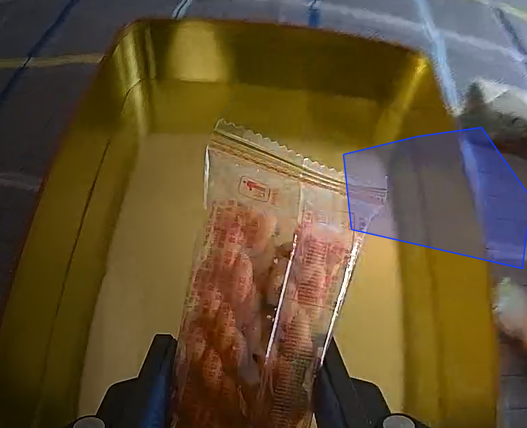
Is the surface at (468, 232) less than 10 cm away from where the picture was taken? no
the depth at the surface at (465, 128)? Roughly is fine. roughly 25 cm
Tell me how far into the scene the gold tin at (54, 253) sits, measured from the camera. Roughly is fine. roughly 16 cm
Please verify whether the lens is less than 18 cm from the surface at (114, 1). no
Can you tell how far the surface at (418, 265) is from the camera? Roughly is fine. roughly 20 cm
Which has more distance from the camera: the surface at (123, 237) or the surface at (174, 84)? the surface at (174, 84)
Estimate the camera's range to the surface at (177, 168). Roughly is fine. roughly 22 cm
